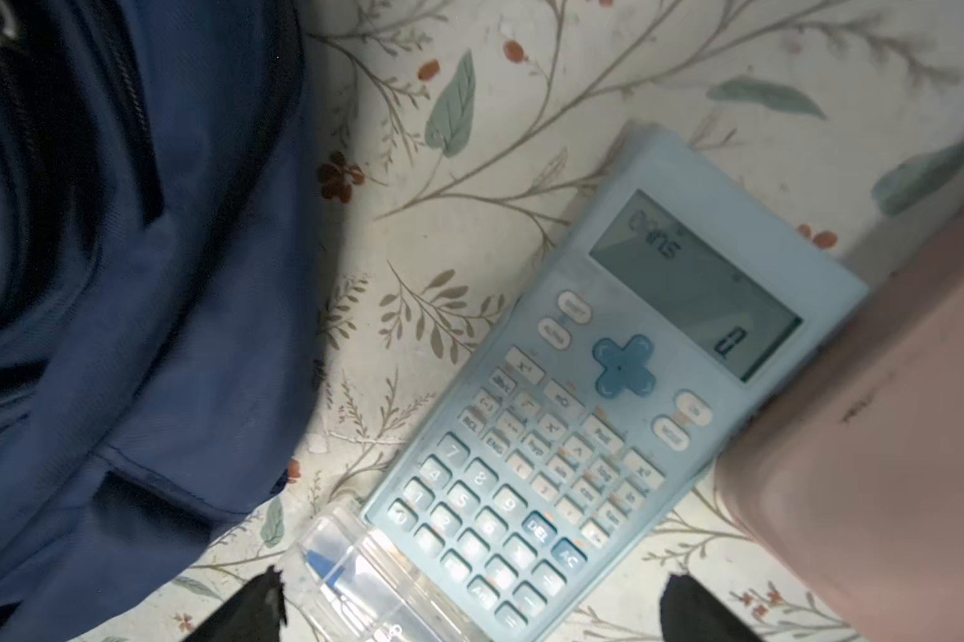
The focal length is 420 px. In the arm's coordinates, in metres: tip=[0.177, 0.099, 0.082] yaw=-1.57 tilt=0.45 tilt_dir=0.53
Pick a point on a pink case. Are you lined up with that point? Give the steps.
Pink case: pixel (913, 473)
Spot straight below the gripper: (509, 497)
Offset right in the image ≈ 0.107 m
Offset up in the image ≈ 0.021 m
Image right, in the arm's axes = (cos(yaw), sin(yaw)) = (cos(-1.57), sin(-1.57)) = (0.001, -1.000)
Image up, in the arm's axes = (-sin(yaw), cos(yaw)) = (1.000, 0.001)
Move = offset right × image right + offset up × image up = 0.107 × (0.001, -1.000) + 0.021 × (1.000, 0.001) = (0.021, -0.107) m
Goal = tip + move = (0.177, 0.099) + (0.021, -0.107) = (0.198, -0.008) m
Distance to move = √(0.021² + (-0.107)²) = 0.109 m
Lined up (within 0.02 m)? 0.109 ≥ 0.02, so no
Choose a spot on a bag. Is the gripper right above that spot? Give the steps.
Bag: pixel (104, 193)
Spot straight below the gripper: (509, 497)
Offset right in the image ≈ -0.114 m
Offset up in the image ≈ 0.093 m
Image right, in the arm's axes = (cos(yaw), sin(yaw)) = (cos(-1.57), sin(-1.57)) = (0.001, -1.000)
Image up, in the arm's axes = (-sin(yaw), cos(yaw)) = (1.000, 0.001)
Move = offset right × image right + offset up × image up = -0.114 × (0.001, -1.000) + 0.093 × (1.000, 0.001) = (0.093, 0.114) m
Goal = tip + move = (0.177, 0.099) + (0.093, 0.114) = (0.270, 0.213) m
Distance to move = √(0.093² + 0.114²) = 0.147 m
Lined up (within 0.02 m)? 0.147 ≥ 0.02, so no
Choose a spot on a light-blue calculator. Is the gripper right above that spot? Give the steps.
Light-blue calculator: pixel (682, 300)
Spot straight below the gripper: (509, 497)
Offset right in the image ≈ 0.054 m
Offset up in the image ≈ 0.064 m
Image right, in the arm's axes = (cos(yaw), sin(yaw)) = (cos(-1.57), sin(-1.57)) = (0.001, -1.000)
Image up, in the arm's axes = (-sin(yaw), cos(yaw)) = (1.000, 0.001)
Move = offset right × image right + offset up × image up = 0.054 × (0.001, -1.000) + 0.064 × (1.000, 0.001) = (0.064, -0.054) m
Goal = tip + move = (0.177, 0.099) + (0.064, -0.054) = (0.241, 0.045) m
Distance to move = √(0.064² + (-0.054)²) = 0.084 m
Lined up (within 0.02 m)? 0.084 ≥ 0.02, so no
